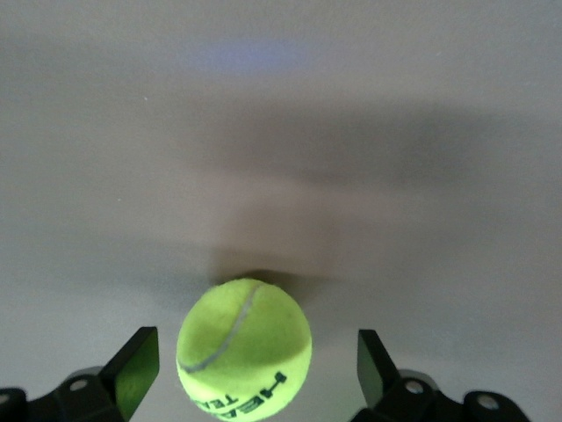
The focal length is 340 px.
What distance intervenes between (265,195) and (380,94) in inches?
2.65

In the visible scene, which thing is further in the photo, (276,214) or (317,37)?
(276,214)

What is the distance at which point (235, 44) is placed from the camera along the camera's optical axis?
0.430 ft

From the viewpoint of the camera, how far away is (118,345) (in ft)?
0.710

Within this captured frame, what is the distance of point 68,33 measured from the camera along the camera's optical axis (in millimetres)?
130

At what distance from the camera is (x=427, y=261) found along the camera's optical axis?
181 mm

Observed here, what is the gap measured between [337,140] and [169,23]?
0.081 meters

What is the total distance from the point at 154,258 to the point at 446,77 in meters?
0.163

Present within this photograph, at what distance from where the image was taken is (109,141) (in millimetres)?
151

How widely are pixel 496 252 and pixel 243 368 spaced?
0.141 metres

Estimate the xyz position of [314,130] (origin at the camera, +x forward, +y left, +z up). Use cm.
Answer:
(14.7, -1.4, 3.5)

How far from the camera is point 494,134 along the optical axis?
0.147 metres

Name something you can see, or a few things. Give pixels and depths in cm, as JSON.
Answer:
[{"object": "tennis ball", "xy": [243, 350], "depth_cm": 14.0}]

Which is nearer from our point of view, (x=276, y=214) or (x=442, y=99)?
(x=442, y=99)

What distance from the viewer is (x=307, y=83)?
0.138 m

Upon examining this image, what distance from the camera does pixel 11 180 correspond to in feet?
0.527

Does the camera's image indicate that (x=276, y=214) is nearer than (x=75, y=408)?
No

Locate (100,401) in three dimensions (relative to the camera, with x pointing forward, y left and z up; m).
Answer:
(0.097, 0.053, -0.055)
